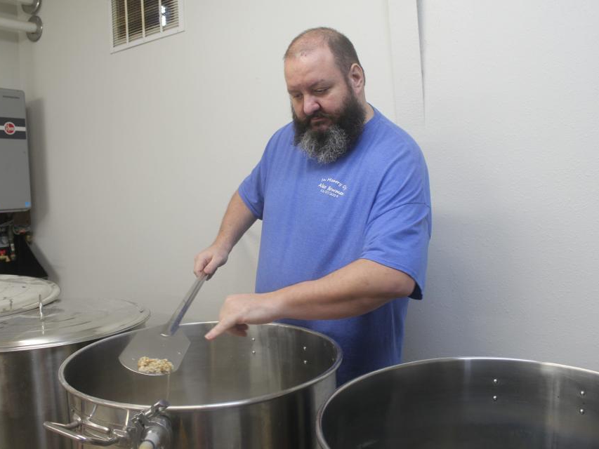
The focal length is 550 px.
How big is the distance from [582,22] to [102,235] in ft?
6.44

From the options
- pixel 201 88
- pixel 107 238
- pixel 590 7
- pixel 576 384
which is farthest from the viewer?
pixel 107 238

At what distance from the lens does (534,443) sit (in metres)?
0.82

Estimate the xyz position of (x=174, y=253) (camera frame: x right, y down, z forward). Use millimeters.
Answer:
(-476, 111, 2105)

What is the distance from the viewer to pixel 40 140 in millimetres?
2693

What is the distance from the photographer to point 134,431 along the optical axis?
0.72 m

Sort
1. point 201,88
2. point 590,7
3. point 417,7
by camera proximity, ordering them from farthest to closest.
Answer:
1. point 201,88
2. point 417,7
3. point 590,7

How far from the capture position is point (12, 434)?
1192 mm

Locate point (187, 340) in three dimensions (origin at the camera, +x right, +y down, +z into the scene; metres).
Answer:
(-0.23, 0.24, 1.12)

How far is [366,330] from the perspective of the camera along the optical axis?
3.91 ft

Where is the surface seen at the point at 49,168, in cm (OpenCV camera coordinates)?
(-120, -27, 265)

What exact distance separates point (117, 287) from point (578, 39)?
6.29 ft

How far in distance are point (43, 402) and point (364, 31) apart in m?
1.20

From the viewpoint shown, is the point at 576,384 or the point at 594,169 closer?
the point at 576,384

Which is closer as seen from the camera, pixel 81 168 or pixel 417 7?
pixel 417 7

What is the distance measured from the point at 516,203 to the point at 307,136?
0.50 metres

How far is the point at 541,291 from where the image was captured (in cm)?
125

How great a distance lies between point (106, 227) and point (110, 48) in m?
0.75

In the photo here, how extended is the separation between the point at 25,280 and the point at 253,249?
2.45ft

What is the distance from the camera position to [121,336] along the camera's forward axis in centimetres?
110

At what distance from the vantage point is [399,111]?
1425mm

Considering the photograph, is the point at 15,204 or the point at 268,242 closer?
the point at 268,242

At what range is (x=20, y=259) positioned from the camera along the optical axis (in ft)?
8.98
